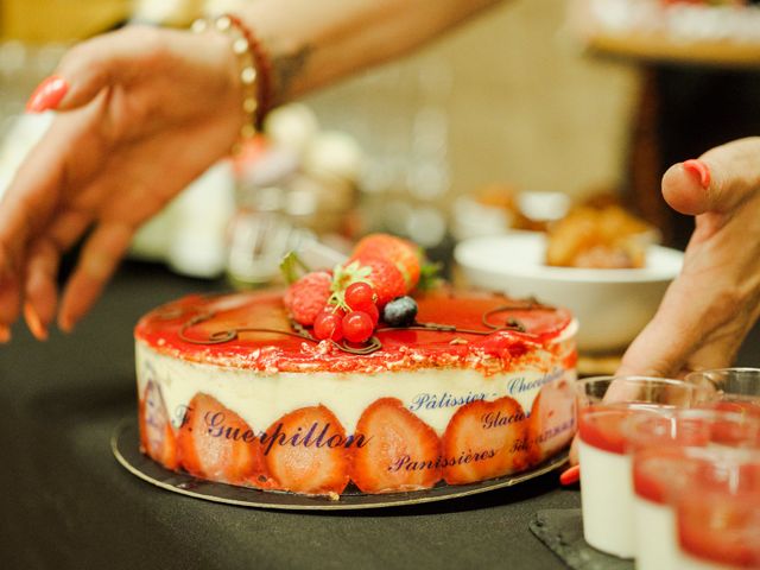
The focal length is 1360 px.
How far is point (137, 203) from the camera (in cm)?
80.1
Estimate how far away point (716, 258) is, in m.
0.569
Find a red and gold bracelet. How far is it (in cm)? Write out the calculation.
Pixel: (247, 69)
Opposite edges: (227, 14), (263, 122)
Size in the image = sqrt((263 - 227)^2 + (122 - 14)^2) = 114 px
Real size: about 6.5 cm
Depth = focal length * real size / size in the image = 1360 * 6.5 / 114 = 77.5 cm
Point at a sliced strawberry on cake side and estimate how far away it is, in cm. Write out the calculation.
Pixel: (394, 450)
Opposite edges: (368, 406), (417, 489)
Size in the image = sqrt((417 - 368)^2 + (489 - 406)^2) = 96 px
Real size: about 4.0 cm
Depth = focal length * real size / size in the image = 1360 * 4.0 / 96 = 56.7 cm
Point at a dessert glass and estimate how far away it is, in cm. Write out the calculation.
Pixel: (614, 450)
Opposite edges: (595, 548), (633, 377)
Size in the image = sqrt((633 - 595)^2 + (548 - 377)^2) = 175 px
Real size: about 6.7 cm
Depth = focal length * real size / size in the image = 1360 * 6.7 / 175 = 52.1 cm
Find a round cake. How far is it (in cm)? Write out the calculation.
Pixel: (356, 393)
Opposite edges: (139, 397), (570, 390)
Size in the image = sqrt((570 - 139)^2 + (397 - 390)^2) = 431 px
Real size: about 18.4 cm
Depth = focal length * real size / size in the image = 1360 * 18.4 / 431 = 58.1 cm
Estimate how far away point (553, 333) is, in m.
0.613
